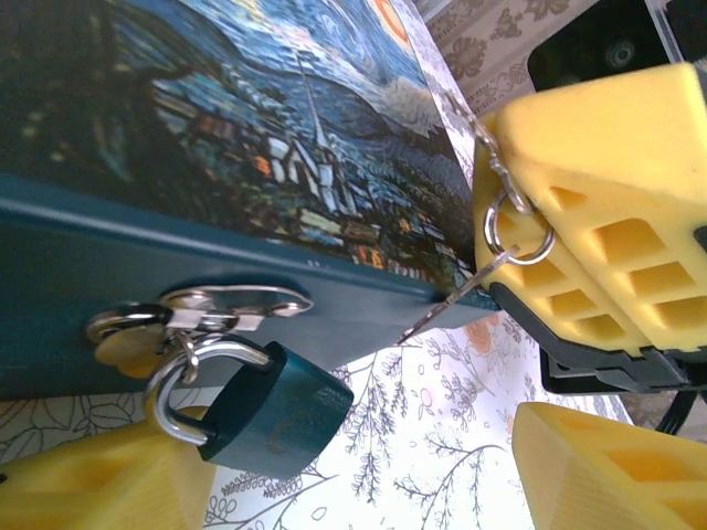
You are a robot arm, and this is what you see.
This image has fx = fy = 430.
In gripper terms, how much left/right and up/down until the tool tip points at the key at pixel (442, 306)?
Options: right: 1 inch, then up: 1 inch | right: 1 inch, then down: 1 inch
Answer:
right: 1 inch, then up: 1 inch
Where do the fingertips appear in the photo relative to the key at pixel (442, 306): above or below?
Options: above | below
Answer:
below
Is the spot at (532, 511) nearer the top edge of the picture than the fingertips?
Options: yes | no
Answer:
no
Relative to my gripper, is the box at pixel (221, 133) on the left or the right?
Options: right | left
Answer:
left
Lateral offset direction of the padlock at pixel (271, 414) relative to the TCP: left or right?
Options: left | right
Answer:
left
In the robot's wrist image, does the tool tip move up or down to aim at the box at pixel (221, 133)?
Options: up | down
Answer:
up
